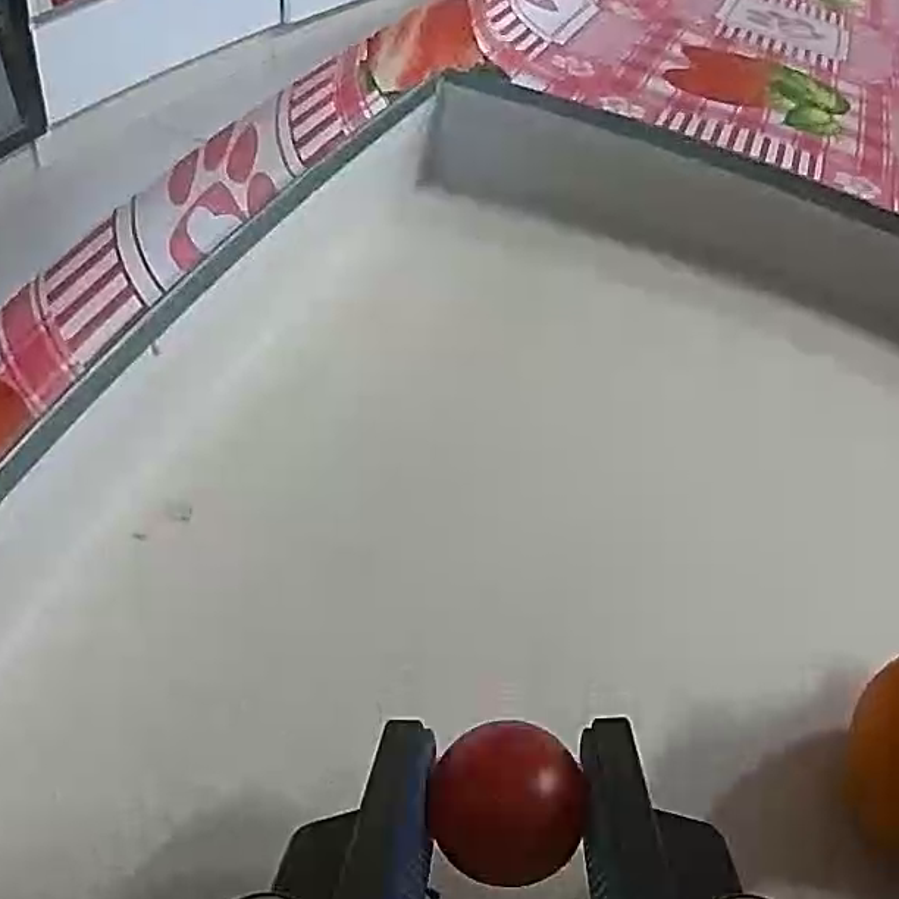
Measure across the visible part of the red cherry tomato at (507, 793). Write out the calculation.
True span ≈ 2.2 cm
Edges: (507, 721), (507, 886)
Apparent span = 886 − 721 = 165 px
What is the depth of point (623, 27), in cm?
40.3
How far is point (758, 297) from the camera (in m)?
0.253
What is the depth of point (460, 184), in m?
0.271
